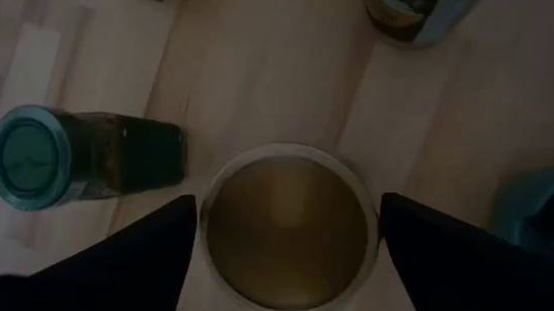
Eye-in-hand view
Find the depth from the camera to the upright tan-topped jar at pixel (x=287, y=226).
4.2 in

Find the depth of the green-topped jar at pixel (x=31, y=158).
5.2 in

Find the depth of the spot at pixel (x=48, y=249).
10.1 in

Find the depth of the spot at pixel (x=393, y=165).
8.1 in

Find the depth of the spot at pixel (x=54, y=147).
5.1 in

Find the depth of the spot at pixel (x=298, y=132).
8.6 in

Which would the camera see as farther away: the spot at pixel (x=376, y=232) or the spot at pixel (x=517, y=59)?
the spot at pixel (x=517, y=59)

